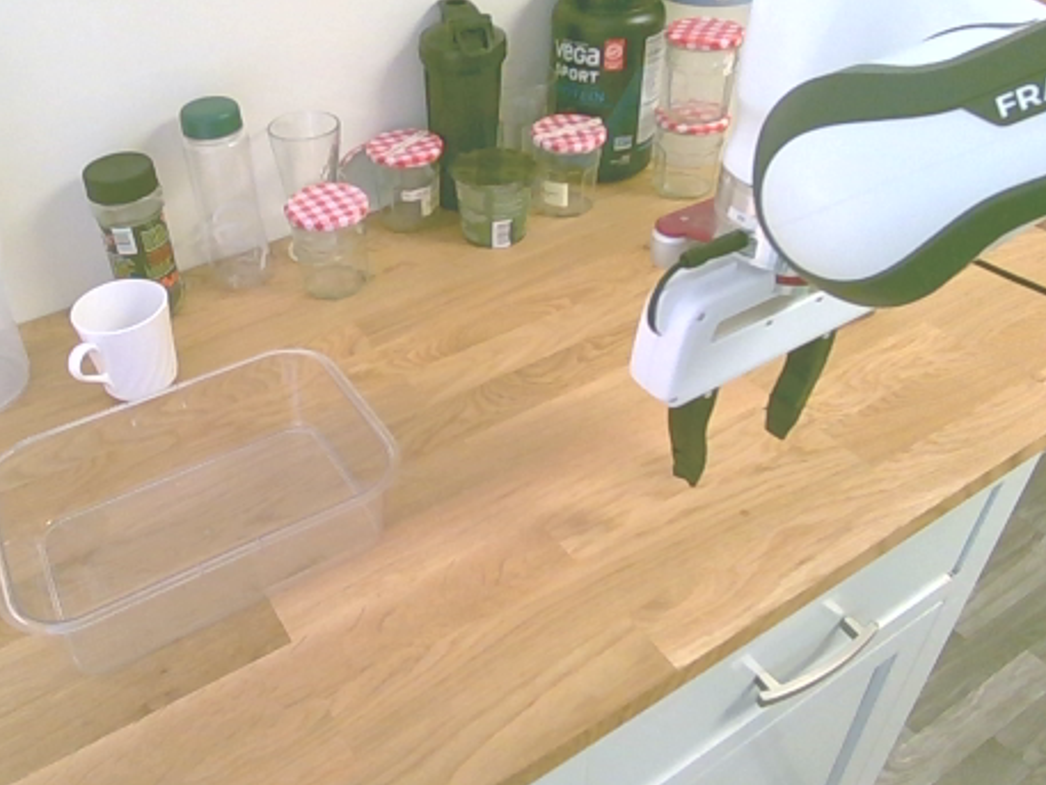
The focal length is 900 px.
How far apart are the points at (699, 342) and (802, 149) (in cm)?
16.6
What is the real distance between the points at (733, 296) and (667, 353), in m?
0.05
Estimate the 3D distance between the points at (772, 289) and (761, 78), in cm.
12.5
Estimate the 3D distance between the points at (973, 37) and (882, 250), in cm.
10.9
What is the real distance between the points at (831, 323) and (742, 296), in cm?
10.6
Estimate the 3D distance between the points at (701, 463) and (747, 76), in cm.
25.2
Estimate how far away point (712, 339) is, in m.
0.52
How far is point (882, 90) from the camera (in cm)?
34.0
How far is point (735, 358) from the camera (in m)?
0.54
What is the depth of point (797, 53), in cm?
44.0
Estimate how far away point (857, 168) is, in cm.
34.6
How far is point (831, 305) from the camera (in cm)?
56.4
